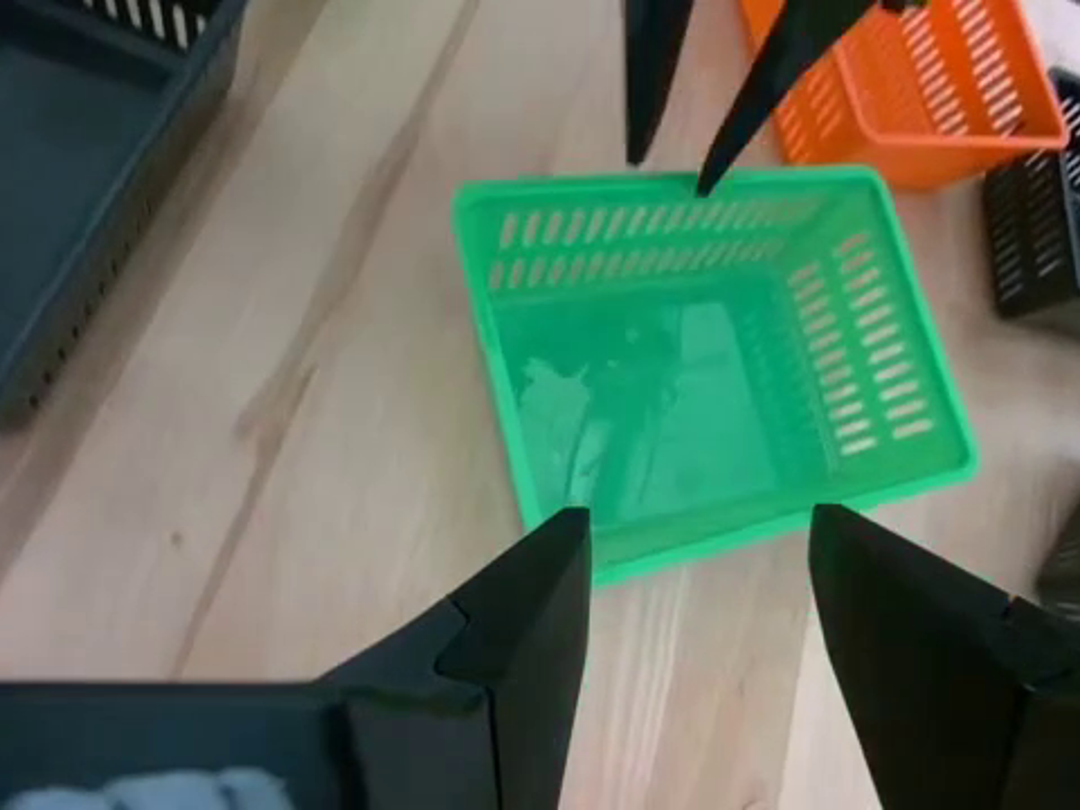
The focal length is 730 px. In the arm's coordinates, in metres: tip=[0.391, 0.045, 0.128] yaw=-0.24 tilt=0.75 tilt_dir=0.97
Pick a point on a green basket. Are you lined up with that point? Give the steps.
Green basket: at (705, 372)
Where the gripper would land, going straight down: (528, 601)
Gap right in the picture ≈ 0.063 m
Gap up in the picture ≈ 0.085 m
Picture right, in the arm's axes = (cos(yaw), sin(yaw)) = (cos(-0.24), sin(-0.24)) = (0.971, -0.238)
Picture up, in the arm's axes = (-sin(yaw), cos(yaw)) = (0.238, 0.971)
Move = gap right × picture right + gap up × picture up = 0.063 × (0.971, -0.238) + 0.085 × (0.238, 0.971) = (0.081, 0.068) m
Goal = tip + move = (0.391, 0.045) + (0.081, 0.068) = (0.472, 0.113) m
Length of the move = √(0.081² + 0.068²) = 0.106 m
Lined up (within 0.02 m)? 0.106 ≥ 0.02, so no
